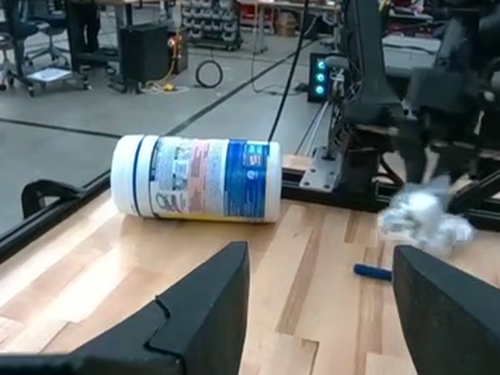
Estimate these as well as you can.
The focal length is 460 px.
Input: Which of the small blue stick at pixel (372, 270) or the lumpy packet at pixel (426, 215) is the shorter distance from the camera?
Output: the lumpy packet
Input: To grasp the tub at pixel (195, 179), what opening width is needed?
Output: 9.9 cm
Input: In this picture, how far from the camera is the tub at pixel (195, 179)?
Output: 55.7 cm
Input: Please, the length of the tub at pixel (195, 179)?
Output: 20.5 cm
